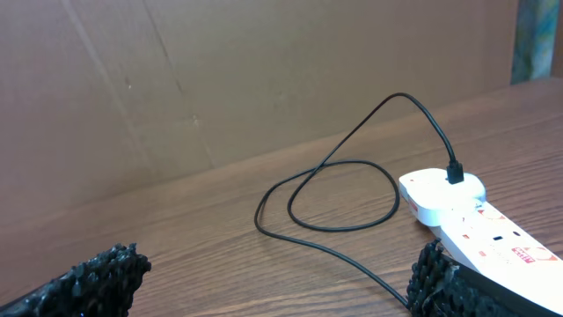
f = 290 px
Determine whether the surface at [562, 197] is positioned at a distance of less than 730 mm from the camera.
yes
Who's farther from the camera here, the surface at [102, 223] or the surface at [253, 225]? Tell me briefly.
The surface at [102, 223] lies farther out.
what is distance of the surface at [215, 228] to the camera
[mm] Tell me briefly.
It's 448 mm away.
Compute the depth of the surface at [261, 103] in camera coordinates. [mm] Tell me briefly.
Around 600 mm.
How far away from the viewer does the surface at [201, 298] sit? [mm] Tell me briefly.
About 332 mm from the camera.
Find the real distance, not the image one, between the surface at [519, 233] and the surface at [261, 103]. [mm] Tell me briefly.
465 mm or so.
